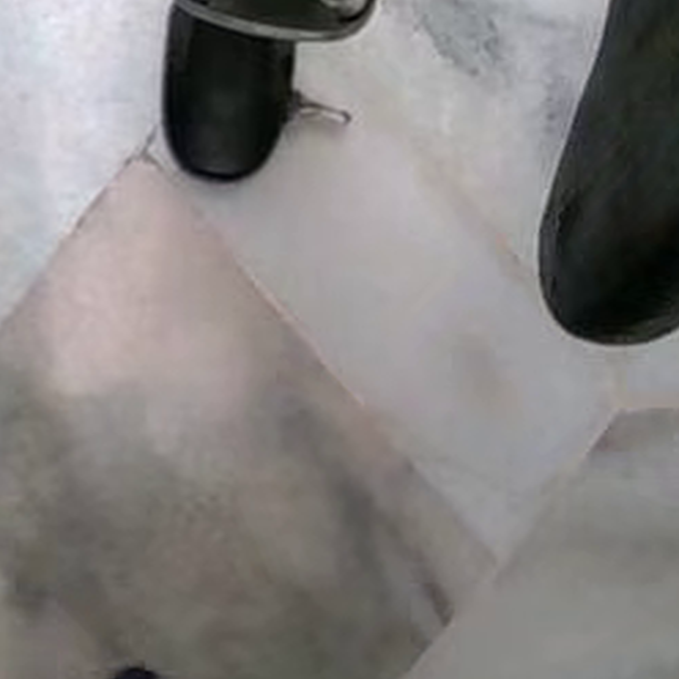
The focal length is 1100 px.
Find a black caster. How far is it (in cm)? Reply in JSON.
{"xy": [228, 78], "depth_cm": 55.0}
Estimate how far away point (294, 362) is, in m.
0.62
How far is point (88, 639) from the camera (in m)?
0.63
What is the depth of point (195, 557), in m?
0.63
